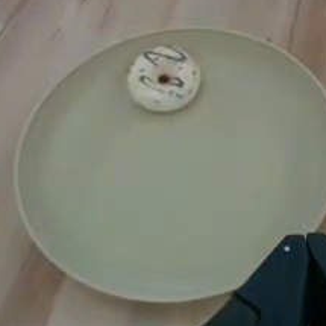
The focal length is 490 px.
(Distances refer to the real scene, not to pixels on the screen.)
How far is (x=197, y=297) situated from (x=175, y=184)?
8.4 centimetres

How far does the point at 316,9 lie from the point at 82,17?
0.188m

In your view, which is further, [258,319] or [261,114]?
[261,114]

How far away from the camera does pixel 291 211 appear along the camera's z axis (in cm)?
27.8

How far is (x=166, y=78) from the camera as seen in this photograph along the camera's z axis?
33.9 centimetres

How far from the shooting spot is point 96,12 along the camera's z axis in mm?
419

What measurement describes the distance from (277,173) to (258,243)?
0.049 metres

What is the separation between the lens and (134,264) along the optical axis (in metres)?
0.284

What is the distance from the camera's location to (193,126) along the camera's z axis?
0.333 m

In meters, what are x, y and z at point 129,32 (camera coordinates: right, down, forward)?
(-0.024, -0.102, 0.400)

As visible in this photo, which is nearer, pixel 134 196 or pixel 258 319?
pixel 258 319

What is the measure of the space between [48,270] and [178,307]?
0.081 meters

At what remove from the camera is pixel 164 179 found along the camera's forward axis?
315 millimetres

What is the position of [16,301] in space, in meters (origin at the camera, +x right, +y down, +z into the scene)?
(-0.080, 0.078, 0.296)

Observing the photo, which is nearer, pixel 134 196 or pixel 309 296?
pixel 309 296

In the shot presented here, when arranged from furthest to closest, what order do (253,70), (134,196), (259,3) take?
(259,3) → (253,70) → (134,196)

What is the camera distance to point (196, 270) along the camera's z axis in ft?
0.896

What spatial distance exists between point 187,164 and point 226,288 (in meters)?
0.095

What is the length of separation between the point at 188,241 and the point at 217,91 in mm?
114

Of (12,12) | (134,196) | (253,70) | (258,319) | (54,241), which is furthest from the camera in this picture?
(12,12)

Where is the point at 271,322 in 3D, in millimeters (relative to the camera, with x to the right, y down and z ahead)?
(15, 21, 64)

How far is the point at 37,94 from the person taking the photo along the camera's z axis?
1.243 ft

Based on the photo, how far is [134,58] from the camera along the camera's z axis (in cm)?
35.7
